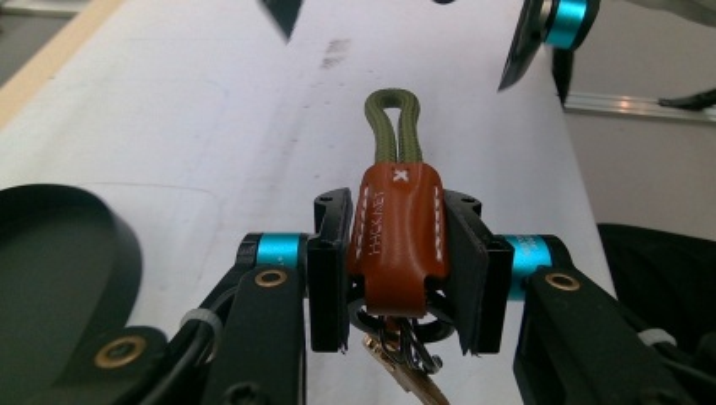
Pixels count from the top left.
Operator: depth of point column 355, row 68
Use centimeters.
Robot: approx. 36.2 centimeters
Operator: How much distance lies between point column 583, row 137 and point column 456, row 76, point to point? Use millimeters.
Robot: approx. 939 millimeters
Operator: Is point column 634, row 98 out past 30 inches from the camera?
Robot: yes
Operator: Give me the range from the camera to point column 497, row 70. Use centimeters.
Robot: approx. 34.9 centimeters
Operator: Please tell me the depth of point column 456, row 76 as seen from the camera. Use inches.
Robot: approx. 13.7 inches
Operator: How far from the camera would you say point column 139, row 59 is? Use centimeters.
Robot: approx. 39.4 centimeters
